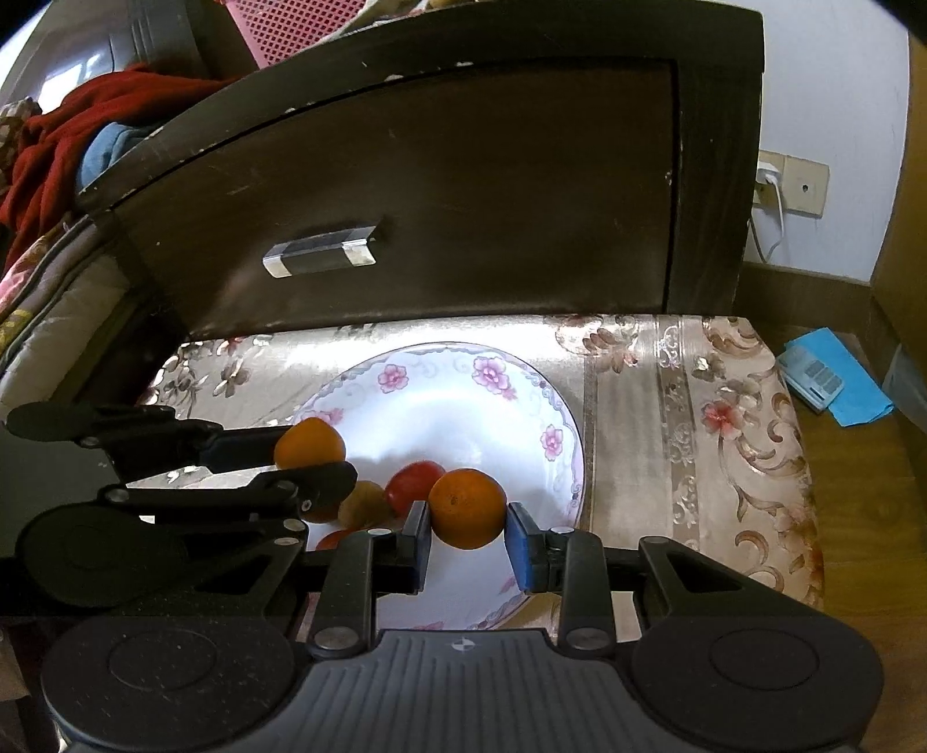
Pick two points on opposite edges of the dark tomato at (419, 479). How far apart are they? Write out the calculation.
Actual size: about 3.2 cm
Edge pixels: (389, 504), (439, 464)
Size in the image = sqrt((439 - 389)^2 + (504 - 464)^2) = 64 px
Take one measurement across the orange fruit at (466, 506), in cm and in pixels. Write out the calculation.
Actual size: about 2.6 cm
Edge pixels: (466, 468), (466, 549)
Size in the image = 549 - 468 = 81 px
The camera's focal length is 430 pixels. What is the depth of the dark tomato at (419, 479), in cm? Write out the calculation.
Distance from the camera = focal length * actual size / size in the image = 430 * 3.2 / 64 = 21.5 cm
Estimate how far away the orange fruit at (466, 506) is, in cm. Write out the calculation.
Distance from the camera = focal length * actual size / size in the image = 430 * 2.6 / 81 = 13.8 cm
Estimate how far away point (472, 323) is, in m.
0.291
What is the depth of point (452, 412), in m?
0.250
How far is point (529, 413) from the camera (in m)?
0.225
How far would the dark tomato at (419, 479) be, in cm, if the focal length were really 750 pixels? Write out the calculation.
Distance from the camera = focal length * actual size / size in the image = 750 * 3.2 / 64 = 37.5 cm
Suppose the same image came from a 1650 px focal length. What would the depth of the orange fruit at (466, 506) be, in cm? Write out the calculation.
Distance from the camera = focal length * actual size / size in the image = 1650 * 2.6 / 81 = 53.0 cm
